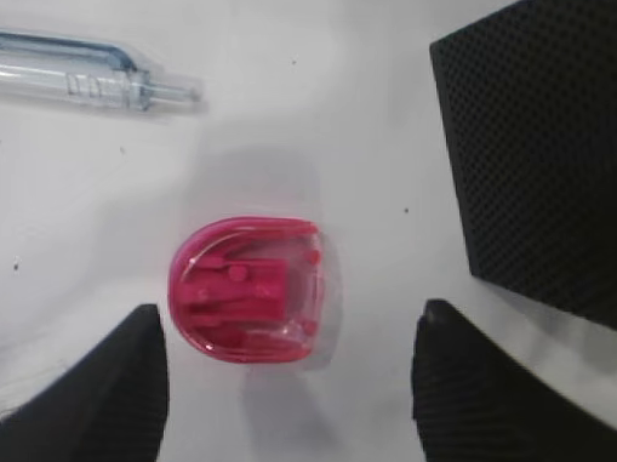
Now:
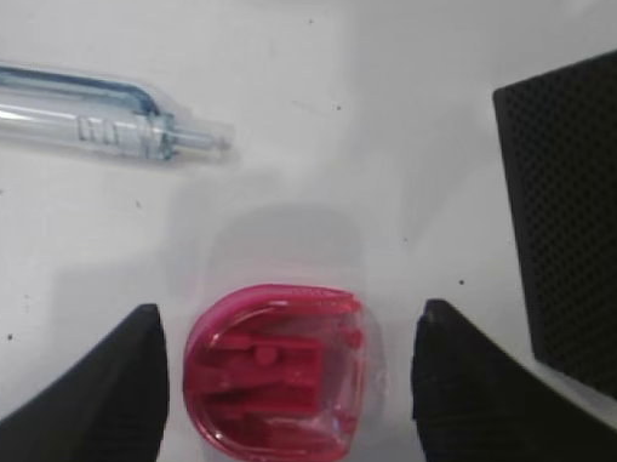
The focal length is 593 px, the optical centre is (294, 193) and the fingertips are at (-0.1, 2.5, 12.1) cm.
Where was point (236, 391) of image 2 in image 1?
[213, 302]
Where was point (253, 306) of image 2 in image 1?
[225, 232]
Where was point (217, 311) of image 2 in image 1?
[195, 238]
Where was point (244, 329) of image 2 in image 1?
[218, 252]
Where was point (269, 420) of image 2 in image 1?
[243, 327]
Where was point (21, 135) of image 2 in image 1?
[16, 91]
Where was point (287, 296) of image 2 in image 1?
[254, 224]
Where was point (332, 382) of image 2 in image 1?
[295, 294]
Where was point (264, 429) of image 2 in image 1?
[239, 334]
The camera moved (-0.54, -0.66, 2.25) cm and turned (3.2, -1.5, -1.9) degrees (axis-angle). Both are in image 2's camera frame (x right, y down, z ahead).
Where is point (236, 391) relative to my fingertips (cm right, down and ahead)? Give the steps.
Match in image 1: (213, 302)
Lens distortion: small
With the camera's turn undone = (213, 302) rotated by (-3.2, 1.5, 1.9) degrees = (224, 334)
Parallax in y = 334 - 391 = -57 px
Pixels from centre = 334 - 193 = 141 px
Depth = (focal length * move down - pixels from centre * move ahead) / parallax = (593 * (-0.66) - 141 * 2.25) / (-57) = (-391.38 - 317.25) / (-57) = -708.63 / (-57) = 12.4 cm
Right of the camera = (x - centre x) * depth / focal length = (236 - 294) * 12.4 / 593 = -1.2 cm
Down from the camera = (y - centre y) * depth / focal length = (391 - 193) * 12.4 / 593 = 4.1 cm
From the fingertips = (right, down, depth) - fingertips = (-1.2, 4.1, 12.4) - (-0.1, 2.5, 12.1) = (-1.1, 1.6, 0.3) cm
Between the fingers? maybe
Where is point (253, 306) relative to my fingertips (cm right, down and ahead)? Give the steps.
Match in image 1: (225, 232)
Lens distortion: small
With the camera's turn undone = (225, 232) rotated by (-3.2, 1.5, 1.9) degrees = (239, 263)
Parallax in y = 263 - 306 = -43 px
Pixels from centre = 263 - 193 = 70 px
Depth = (focal length * move down - pixels from centre * move ahead) / parallax = (593 * (-0.66) - 70 * 2.25) / (-43) = (-391.38 - 157.5) / (-43) = -548.88 / (-43) = 12.8 cm
Right of the camera = (x - centre x) * depth / focal length = (253 - 294) * 12.8 / 593 = -0.9 cm
Down from the camera = (y - centre y) * depth / focal length = (306 - 193) * 12.8 / 593 = 2.4 cm
From the fingertips = (right, down, depth) - fingertips = (-0.9, 2.4, 12.8) - (-0.1, 2.5, 12.1) = (-0.8, -0.1, 0.7) cm
Between the fingers? maybe
